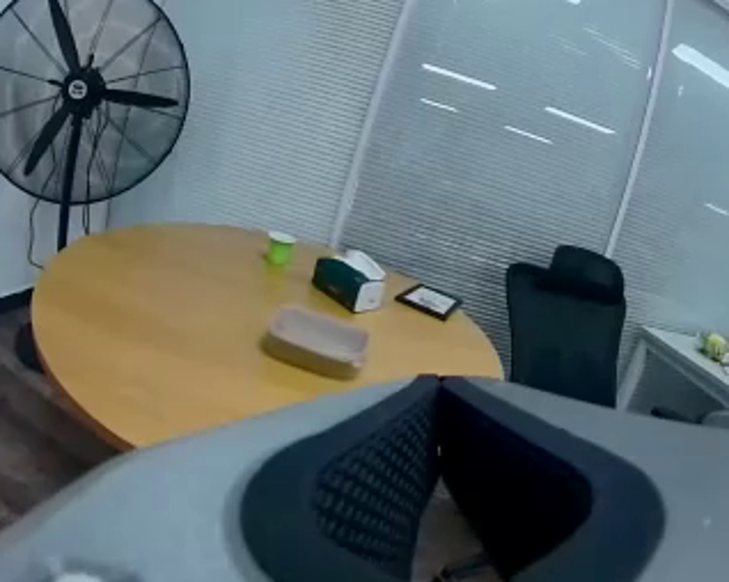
| straight-line distance the spot at pixel (652,248) to the table located at (152,342) (cm) | 171 |
| depth to the table located at (152,342) (cm) | 50 |
| the spot at pixel (714,44) / the spot at pixel (532,140) distance (cm) | 112 |
| the spot at pixel (682,136) camera range (cm) | 100 |
| the spot at pixel (429,255) depth estimate (cm) | 131 |
| measured depth of the spot at pixel (333,10) (cm) | 105 |
| depth to the spot at pixel (714,44) (cm) | 82 |
